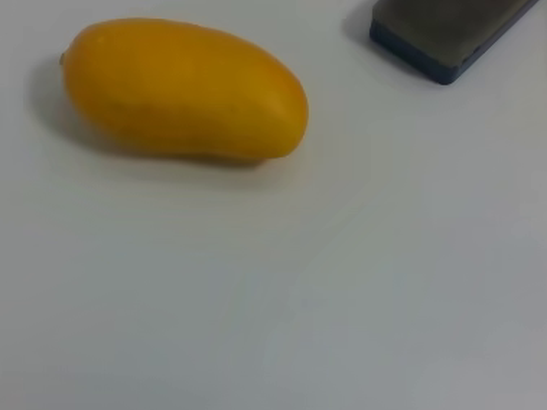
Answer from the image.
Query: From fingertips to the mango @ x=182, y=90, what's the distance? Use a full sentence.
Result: The mango @ x=182, y=90 is located 0.197 m from the end effector's fingertips.
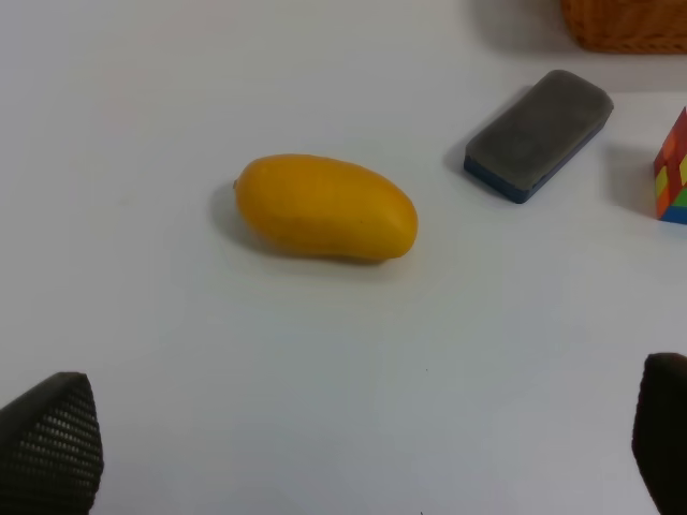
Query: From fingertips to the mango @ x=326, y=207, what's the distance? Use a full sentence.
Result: The mango @ x=326, y=207 is located 0.221 m from the end effector's fingertips.
